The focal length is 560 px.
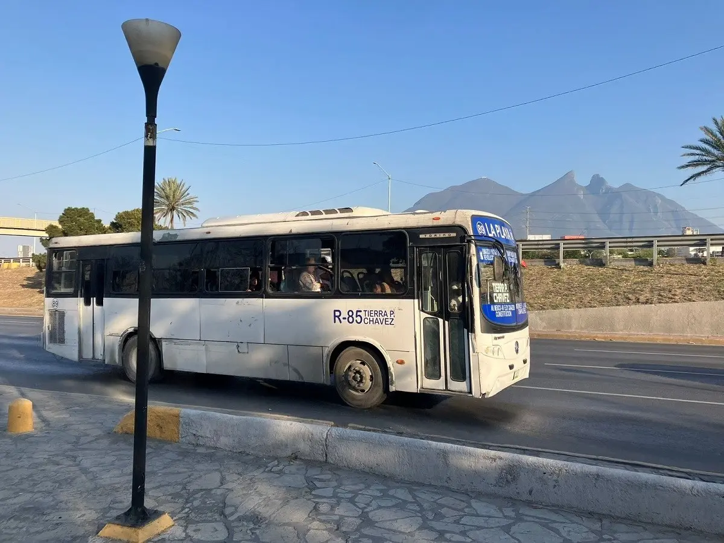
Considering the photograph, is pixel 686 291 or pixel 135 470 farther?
pixel 686 291

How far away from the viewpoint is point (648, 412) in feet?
27.9

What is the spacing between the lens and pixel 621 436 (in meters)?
7.17

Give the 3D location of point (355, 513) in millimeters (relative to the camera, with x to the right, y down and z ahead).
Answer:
(-51, 1941, 4461)

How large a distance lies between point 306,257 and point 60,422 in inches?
167

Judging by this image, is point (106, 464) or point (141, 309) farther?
point (106, 464)

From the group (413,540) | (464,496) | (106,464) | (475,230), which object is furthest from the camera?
(475,230)

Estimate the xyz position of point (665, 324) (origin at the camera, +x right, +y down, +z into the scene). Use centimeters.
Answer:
(1120, 195, 2058)

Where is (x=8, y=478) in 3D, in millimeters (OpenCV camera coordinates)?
(-3331, 1945, 5242)

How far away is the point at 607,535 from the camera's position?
4047 millimetres

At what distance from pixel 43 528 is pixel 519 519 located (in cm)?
362

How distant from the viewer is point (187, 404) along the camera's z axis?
910 cm

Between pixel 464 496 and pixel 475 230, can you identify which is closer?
pixel 464 496

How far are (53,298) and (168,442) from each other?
755cm

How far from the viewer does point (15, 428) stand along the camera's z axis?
22.4 feet

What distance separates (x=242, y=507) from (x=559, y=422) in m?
5.02

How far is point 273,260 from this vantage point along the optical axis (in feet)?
31.2

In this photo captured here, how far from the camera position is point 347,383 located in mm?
8664

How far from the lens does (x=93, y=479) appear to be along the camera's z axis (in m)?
5.20

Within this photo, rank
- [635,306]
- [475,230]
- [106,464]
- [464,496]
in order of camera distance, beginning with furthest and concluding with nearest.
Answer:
[635,306]
[475,230]
[106,464]
[464,496]

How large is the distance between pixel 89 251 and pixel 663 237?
983 inches

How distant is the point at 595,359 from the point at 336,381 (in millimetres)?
8912

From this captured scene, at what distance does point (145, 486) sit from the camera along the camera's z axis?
504 centimetres
